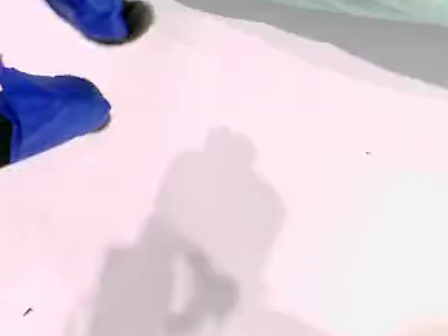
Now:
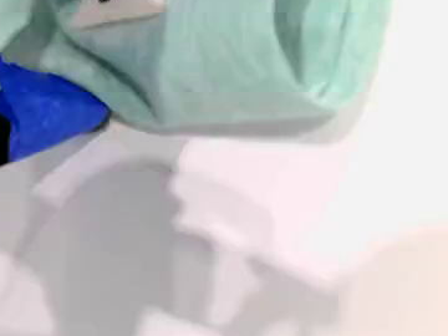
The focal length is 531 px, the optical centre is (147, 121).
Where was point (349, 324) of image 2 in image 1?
out of view
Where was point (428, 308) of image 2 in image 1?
out of view
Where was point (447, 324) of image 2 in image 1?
out of view
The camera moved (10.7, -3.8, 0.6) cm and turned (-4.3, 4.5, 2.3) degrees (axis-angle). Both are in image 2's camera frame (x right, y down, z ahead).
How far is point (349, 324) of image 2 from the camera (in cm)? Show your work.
Same point in image 1: out of view, so can't triangulate
Estimated depth ≈ 11.0 cm
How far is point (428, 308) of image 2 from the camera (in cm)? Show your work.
Same point in image 1: out of view, so can't triangulate
Estimated depth ≈ 10.4 cm
